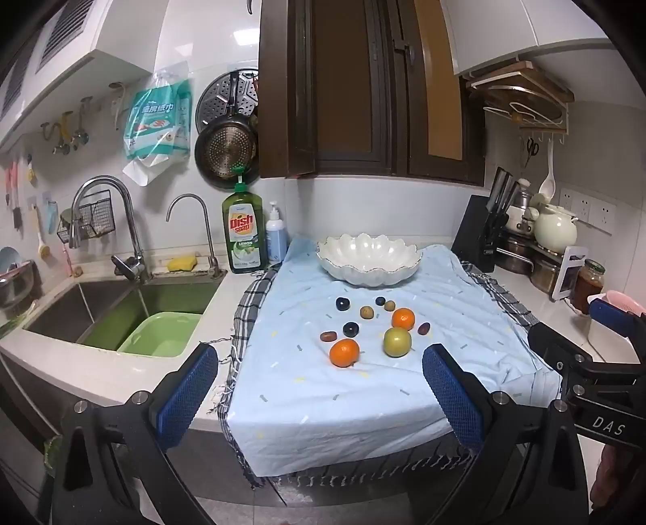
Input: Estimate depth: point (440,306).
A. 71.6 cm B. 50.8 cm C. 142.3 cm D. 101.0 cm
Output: B
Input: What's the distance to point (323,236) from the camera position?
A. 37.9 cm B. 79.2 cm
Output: B
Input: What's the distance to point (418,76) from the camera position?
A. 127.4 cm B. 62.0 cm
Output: B
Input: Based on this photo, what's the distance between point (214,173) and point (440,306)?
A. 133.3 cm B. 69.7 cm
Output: B
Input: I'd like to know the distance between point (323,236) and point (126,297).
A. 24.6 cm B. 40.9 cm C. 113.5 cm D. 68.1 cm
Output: D
